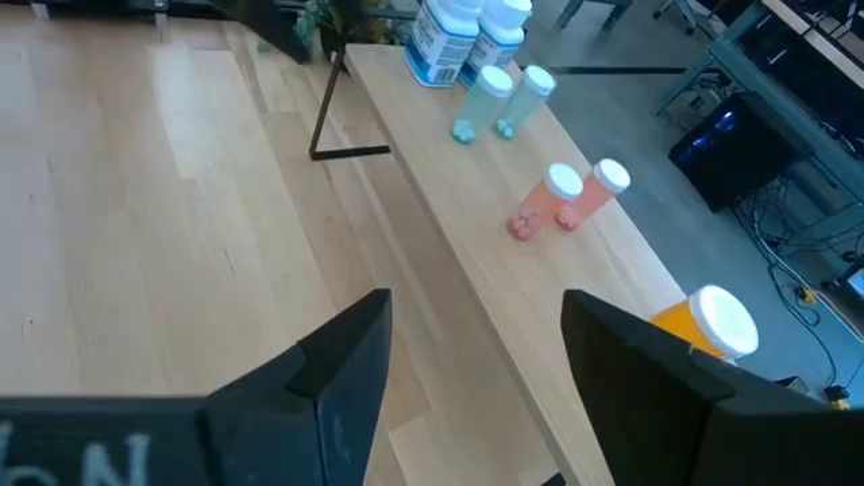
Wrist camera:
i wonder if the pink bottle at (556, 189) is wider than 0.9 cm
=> Yes
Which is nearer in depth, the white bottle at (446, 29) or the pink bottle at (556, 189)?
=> The pink bottle
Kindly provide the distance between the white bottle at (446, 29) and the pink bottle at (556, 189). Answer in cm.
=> 16.4 cm
